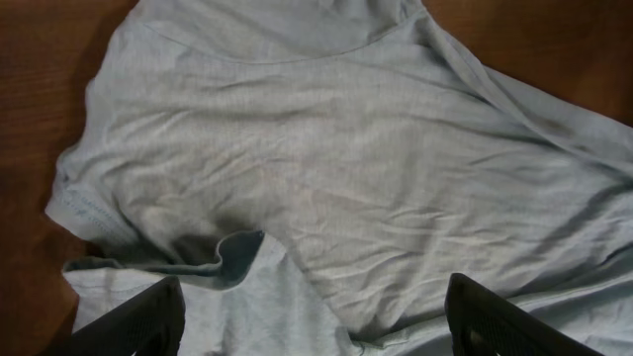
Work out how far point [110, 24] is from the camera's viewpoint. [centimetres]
It's about 21.6 centimetres away.

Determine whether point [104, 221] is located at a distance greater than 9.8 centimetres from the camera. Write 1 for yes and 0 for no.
1

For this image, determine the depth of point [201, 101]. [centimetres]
Around 22.7 centimetres.

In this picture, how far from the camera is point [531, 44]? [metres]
It's 0.296 metres away.

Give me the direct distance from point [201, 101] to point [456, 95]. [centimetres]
Around 20.8 centimetres, point to point.

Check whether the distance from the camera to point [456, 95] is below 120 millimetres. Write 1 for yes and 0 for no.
0

